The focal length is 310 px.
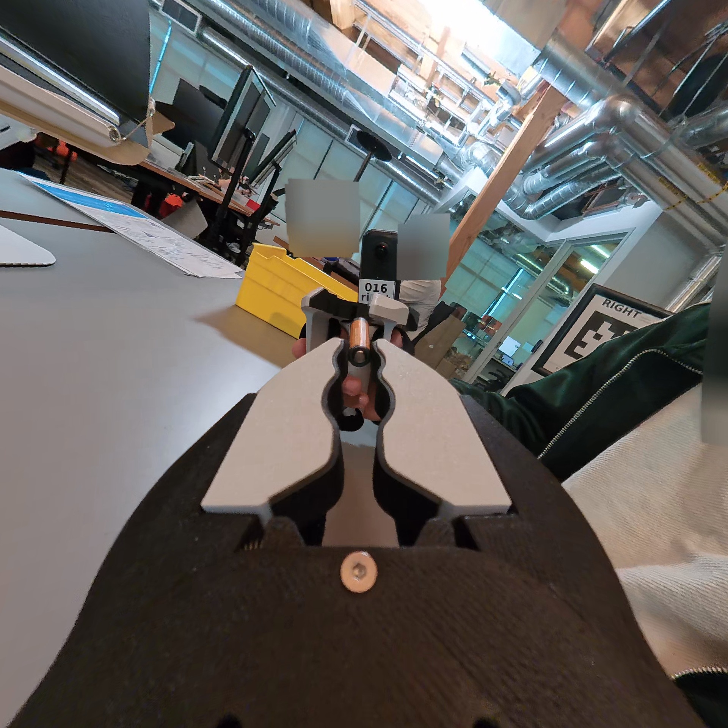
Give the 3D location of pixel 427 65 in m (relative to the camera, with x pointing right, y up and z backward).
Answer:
(0.728, 3.446, -3.524)

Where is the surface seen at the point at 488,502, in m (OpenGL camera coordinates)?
(0.026, -0.029, -0.064)

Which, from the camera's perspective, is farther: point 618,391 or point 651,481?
point 618,391

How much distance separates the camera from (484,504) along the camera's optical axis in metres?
0.064

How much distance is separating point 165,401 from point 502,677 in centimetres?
25.1

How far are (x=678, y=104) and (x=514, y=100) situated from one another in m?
1.079

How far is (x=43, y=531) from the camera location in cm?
12.7

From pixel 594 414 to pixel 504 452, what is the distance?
0.347 metres

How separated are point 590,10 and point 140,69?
3707mm

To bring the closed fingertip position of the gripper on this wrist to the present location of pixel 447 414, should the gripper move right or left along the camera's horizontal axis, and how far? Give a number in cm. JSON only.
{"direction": "right", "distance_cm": 2.5}

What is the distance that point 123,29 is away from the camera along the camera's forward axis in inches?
10.41

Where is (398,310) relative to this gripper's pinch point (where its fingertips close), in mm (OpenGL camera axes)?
(25, 28, -66)

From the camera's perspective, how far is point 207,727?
36 mm

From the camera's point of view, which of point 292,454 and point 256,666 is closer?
point 256,666

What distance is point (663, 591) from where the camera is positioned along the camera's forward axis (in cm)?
22.0

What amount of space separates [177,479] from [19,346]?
0.748 feet

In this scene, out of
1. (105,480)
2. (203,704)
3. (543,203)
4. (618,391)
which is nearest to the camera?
(203,704)

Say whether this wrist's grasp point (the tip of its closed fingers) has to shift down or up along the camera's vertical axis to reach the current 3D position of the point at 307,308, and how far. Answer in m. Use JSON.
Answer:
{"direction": "up", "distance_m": 0.028}

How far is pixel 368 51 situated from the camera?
4.190 metres

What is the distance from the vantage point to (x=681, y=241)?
252.8 centimetres

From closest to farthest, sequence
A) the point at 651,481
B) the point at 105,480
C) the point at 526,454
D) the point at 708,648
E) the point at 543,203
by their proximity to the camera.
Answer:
the point at 526,454
the point at 105,480
the point at 708,648
the point at 651,481
the point at 543,203

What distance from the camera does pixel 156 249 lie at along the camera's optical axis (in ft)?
1.706

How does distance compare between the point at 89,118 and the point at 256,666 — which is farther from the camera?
the point at 89,118

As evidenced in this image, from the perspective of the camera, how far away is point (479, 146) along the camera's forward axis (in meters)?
3.541

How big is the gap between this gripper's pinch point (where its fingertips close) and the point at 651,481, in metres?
0.314

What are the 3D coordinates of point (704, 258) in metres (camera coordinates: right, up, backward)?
(2.808, 0.873, -2.517)
